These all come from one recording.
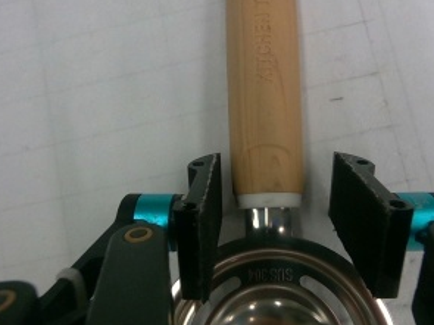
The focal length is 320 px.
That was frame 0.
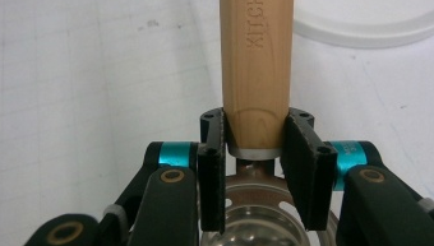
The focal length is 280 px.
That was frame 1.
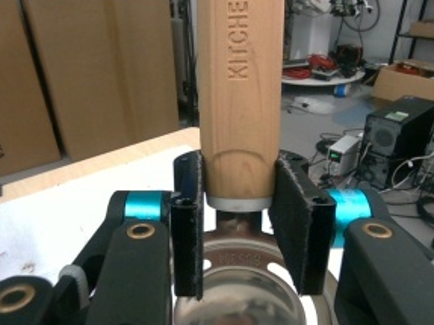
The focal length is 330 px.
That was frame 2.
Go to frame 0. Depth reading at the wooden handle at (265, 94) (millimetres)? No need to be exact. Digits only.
96
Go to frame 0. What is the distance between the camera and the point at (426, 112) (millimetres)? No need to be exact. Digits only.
101
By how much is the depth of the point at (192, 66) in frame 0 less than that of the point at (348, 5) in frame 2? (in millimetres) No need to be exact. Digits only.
2369
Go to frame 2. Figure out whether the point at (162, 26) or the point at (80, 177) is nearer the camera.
point at (80, 177)
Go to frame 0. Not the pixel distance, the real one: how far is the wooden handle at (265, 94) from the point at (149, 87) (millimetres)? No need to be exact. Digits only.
43
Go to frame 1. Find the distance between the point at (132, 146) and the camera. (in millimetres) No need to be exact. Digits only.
176
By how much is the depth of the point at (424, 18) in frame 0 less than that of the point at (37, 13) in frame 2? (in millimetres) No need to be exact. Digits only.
1435
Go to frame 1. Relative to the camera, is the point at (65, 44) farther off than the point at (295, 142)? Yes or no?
Yes
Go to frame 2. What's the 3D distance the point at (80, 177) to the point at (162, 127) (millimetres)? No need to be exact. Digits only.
1622
